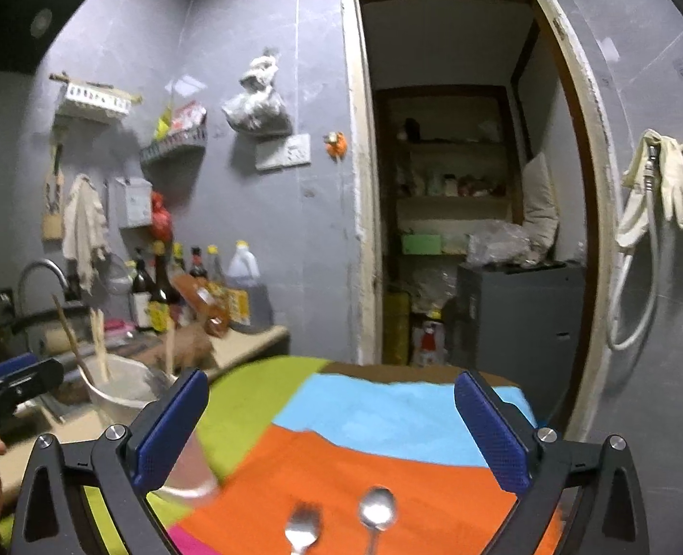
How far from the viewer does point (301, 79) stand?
28.97 inches

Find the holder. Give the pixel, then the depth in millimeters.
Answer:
(124, 391), 254 millimeters

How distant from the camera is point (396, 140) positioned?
6.221 ft

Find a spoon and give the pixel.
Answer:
(377, 516)

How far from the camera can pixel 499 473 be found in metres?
0.064

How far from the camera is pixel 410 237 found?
182.8 centimetres

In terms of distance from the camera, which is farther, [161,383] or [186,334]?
[186,334]

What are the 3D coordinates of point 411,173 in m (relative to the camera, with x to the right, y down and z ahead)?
(0.482, -0.712, 1.908)

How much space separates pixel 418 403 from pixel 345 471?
0.164 metres

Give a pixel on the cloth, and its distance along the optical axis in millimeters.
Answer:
(379, 419), 357 millimeters

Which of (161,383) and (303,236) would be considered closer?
(161,383)

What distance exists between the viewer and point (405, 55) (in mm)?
1592

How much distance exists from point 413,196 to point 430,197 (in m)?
0.111

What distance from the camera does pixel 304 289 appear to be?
0.813 m

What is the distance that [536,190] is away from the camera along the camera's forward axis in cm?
129.0

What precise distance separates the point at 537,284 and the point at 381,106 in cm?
163.2

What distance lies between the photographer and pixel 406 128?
72.85 inches

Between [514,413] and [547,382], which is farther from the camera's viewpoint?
[547,382]

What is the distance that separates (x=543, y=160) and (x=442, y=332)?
1.150m

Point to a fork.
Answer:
(302,540)

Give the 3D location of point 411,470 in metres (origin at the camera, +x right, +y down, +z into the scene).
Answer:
(0.077, 0.206, 0.263)
